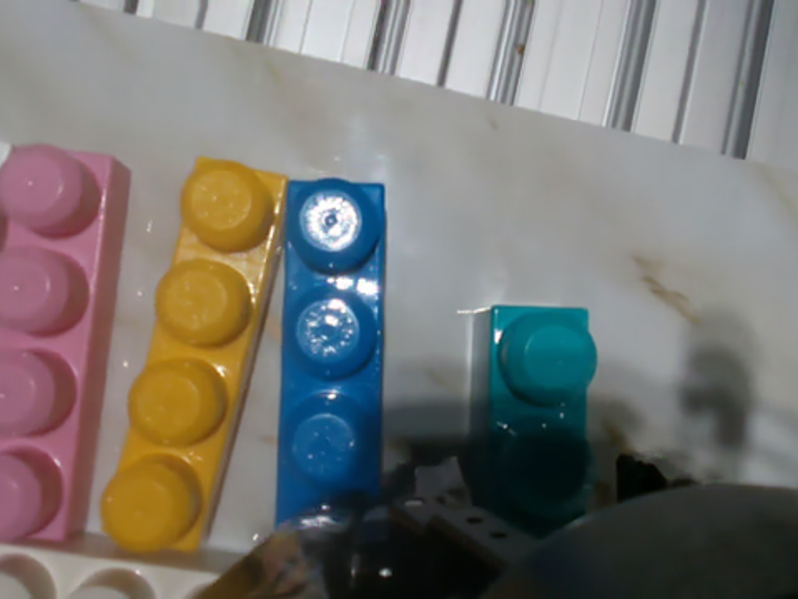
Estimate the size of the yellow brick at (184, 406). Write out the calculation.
Actual size: about 11.9 cm
Endpoints: (147, 550), (246, 169)
Size in the image = sqrt((246 - 147)^2 + (550 - 169)^2) = 394 px
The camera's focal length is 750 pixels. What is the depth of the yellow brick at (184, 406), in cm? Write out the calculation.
Distance = focal length * actual size / size in the image = 750 * 11.9 / 394 = 22.7 cm
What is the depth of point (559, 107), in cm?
28.3
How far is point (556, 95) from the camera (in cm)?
28.4
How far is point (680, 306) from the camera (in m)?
0.278
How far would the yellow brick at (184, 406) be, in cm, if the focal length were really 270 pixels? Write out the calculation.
Distance = focal length * actual size / size in the image = 270 * 11.9 / 394 = 8.2 cm
